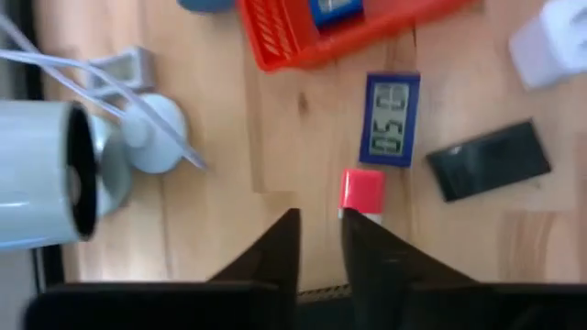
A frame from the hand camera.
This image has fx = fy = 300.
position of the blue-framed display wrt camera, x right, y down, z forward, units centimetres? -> 6.4, -3.2, 20.0
